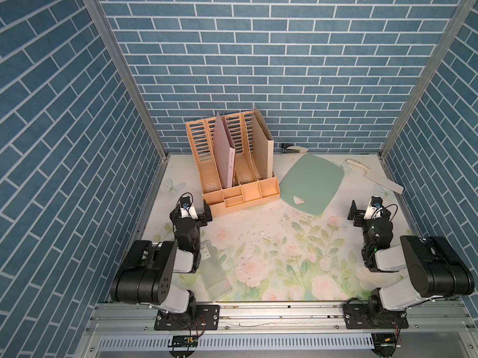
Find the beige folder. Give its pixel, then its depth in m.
(263, 154), 0.974 m
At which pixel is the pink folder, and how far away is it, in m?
(225, 163), 0.921 m
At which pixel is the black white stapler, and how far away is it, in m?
(286, 147), 1.223 m
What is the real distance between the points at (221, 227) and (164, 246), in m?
0.464
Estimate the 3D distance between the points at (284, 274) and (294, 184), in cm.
41.2
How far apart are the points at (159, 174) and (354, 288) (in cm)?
103.3
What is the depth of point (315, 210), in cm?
101.7
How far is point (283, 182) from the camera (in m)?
1.121
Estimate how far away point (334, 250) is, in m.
0.904
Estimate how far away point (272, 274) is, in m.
0.845
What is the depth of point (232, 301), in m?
0.791
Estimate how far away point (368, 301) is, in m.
0.696
